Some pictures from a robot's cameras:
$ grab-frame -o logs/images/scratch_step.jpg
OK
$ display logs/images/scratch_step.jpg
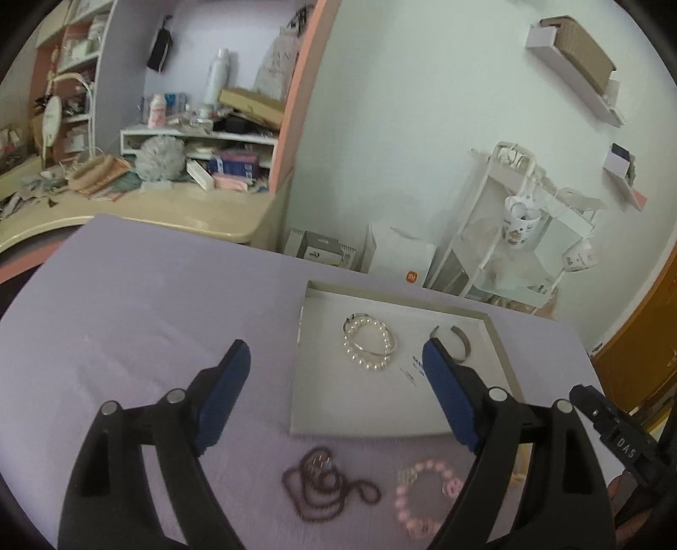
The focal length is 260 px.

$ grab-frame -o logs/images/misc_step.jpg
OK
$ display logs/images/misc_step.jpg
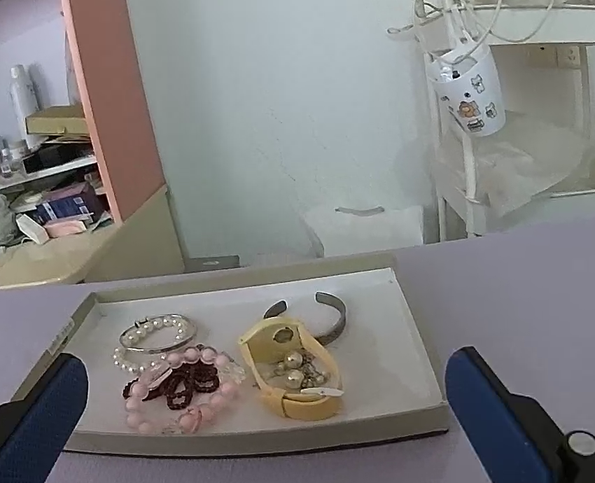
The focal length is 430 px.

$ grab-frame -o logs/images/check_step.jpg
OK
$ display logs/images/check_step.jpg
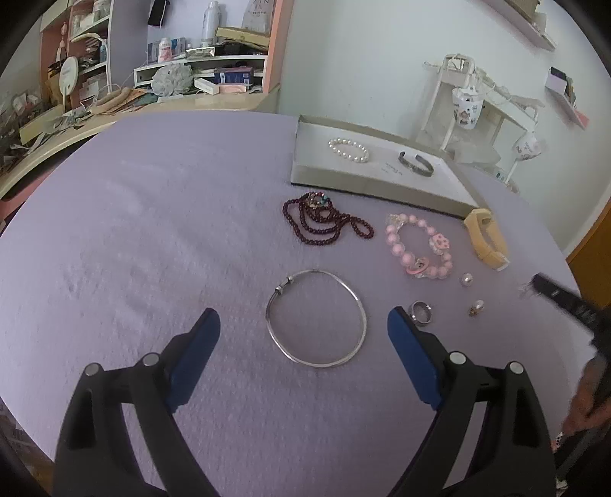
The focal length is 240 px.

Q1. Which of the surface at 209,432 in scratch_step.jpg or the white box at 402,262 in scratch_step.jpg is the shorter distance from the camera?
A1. The surface at 209,432 in scratch_step.jpg is in front.

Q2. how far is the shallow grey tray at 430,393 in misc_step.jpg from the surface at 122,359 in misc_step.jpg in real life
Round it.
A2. approx 23 centimetres

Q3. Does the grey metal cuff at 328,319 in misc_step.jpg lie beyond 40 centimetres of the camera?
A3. No.

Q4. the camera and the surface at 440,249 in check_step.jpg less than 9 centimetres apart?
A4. No.

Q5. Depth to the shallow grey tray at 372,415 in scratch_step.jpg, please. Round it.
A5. Depth: 23 centimetres.

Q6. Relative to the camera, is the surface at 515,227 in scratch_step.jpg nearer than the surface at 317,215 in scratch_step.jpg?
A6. Yes.

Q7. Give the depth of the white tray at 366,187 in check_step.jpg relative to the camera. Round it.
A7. Maybe 24 centimetres.

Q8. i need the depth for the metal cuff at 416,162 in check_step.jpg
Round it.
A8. The camera is 36 centimetres from the metal cuff at 416,162 in check_step.jpg.

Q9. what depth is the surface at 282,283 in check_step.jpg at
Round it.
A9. 16 centimetres, roughly.

